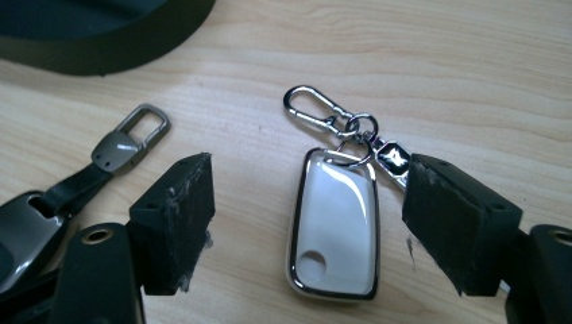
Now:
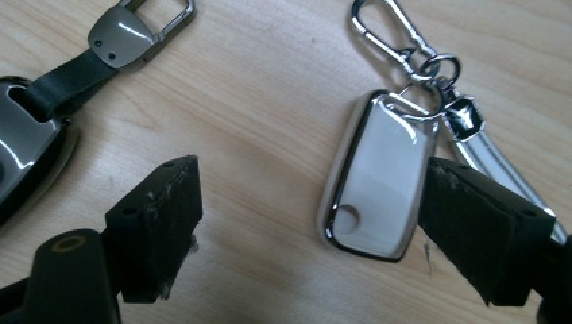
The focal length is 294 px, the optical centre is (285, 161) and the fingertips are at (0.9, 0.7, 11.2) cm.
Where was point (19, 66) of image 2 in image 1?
[39, 185]
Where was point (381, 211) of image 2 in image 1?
[343, 251]
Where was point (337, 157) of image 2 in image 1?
[294, 210]
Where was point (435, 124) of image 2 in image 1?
[370, 167]
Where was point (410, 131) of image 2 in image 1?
[351, 176]
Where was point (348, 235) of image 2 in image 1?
[318, 280]
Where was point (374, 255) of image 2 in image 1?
[348, 294]
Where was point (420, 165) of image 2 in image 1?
[368, 203]
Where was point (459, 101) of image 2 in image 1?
[386, 146]
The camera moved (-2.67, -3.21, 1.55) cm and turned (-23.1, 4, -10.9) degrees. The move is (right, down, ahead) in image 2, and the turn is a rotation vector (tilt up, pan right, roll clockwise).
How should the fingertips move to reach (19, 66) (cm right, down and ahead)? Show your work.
In image 1: (39, 185)
Lens distortion: small
With the camera's turn undone = (39, 185) rotated by (23.1, -4, 10.9) degrees = (-11, 2)
Shift in y = 2 − 66 = -64 px
Pixels from centre = 2 − 161 = -159 px
Depth = (focal length × move down − pixels from centre × move ahead) / shift = (294 × (-3.21) − (-159) × 1.55) / (-64) = (-943.74 − (-246.45)) / (-64) = -697.29 / (-64) = 10.9 cm
Right of the camera = (x − centre x) × depth / focal length = (19 − 285) × 10.9 / 294 = -9.9 cm
Down from the camera = (y − centre y) × depth / focal length = (66 − 161) × 10.9 / 294 = -3.5 cm
From the fingertips = (right, down, depth) − fingertips = (-9.9, -3.5, 10.9) − (0.9, 0.7, 11.2) = (-10.8, -4.2, -0.3) cm
Would closing now pinch that exact spot? no
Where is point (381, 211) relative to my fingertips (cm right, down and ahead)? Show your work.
In image 1: (343, 251)
Lens distortion: small
With the camera's turn undone = (343, 251) rotated by (23.1, -4, 10.9) degrees = (314, 137)
Shift in y = 137 − 211 = -74 px
Pixels from centre = 137 − 161 = -24 px
Depth = (focal length × move down − pixels from centre × move ahead) / shift = (294 × (-3.21) − (-24) × 1.55) / (-74) = (-943.74 − (-37.2)) / (-74) = -906.54 / (-74) = 12.3 cm
Right of the camera = (x − centre x) × depth / focal length = (381 − 285) × 12.3 / 294 = 4.0 cm
Down from the camera = (y − centre y) × depth / focal length = (211 − 161) × 12.3 / 294 = 2.1 cm
From the fingertips = (right, down, depth) − fingertips = (4.0, 2.1, 12.3) − (0.9, 0.7, 11.2) = (3.1, 1.4, 1.1) cm
Would closing now pinch that exact spot? maybe
